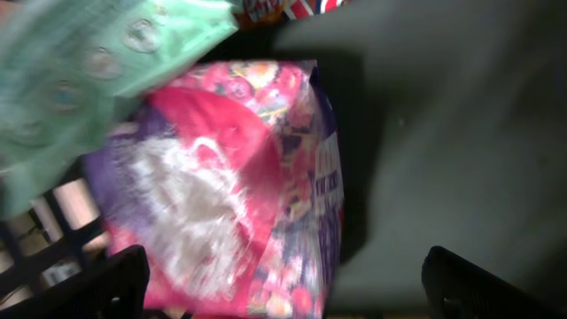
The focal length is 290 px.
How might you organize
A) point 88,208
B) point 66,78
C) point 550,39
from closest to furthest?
point 66,78 < point 550,39 < point 88,208

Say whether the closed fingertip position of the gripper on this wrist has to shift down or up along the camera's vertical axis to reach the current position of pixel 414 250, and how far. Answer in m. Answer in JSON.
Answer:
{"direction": "down", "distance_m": 0.024}

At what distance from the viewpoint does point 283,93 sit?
0.372ft

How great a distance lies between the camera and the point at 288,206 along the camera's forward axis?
12.5 cm

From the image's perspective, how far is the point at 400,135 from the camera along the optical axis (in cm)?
16.2

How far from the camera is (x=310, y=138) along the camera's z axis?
0.119 meters

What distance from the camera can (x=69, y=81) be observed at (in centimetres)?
10.7

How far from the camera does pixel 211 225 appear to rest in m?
0.135

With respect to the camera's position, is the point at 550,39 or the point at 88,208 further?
the point at 88,208

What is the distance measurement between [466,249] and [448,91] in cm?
9.7

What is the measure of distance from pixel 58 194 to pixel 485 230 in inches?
9.87

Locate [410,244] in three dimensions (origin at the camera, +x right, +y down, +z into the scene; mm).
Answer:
(79, 53, 181)

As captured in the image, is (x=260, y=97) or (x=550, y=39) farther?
(x=550, y=39)

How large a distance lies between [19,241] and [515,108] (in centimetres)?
26.5

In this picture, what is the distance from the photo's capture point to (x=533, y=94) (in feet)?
0.471

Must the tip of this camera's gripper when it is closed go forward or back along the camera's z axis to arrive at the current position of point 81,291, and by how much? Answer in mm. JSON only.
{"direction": "back", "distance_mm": 30}

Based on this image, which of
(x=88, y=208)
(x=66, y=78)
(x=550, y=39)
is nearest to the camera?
(x=66, y=78)

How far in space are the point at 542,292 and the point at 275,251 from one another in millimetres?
167

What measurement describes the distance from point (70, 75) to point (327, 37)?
4.66 inches

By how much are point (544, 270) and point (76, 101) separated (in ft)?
0.840

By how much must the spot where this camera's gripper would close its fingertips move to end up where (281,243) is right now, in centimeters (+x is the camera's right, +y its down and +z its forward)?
(-0.1, 0.4, 3.5)

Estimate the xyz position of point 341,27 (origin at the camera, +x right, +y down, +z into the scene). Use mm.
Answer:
(29, -70, 151)

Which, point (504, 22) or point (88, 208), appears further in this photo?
point (88, 208)

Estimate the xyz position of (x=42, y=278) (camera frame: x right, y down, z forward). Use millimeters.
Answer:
(-132, 64, 154)

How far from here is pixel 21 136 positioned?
0.341 feet

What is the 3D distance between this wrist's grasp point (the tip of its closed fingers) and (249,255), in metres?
0.045

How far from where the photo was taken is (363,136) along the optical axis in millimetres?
167
